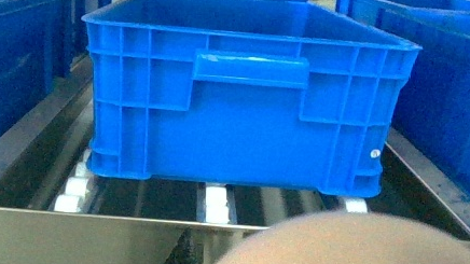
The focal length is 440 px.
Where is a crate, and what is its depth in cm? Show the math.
Pixel: (209, 70)
Edges: (94, 79), (395, 103)
Size in pixels = √((395 - 94)² + (103 - 79)²) = 302 px
Physical size ≈ 28.9 cm
Depth = focal length × physical size / size in pixels = 440 × 28.9 / 302 = 42.1 cm
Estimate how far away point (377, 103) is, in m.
0.416
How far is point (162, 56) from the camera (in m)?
0.397
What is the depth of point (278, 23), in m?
0.804
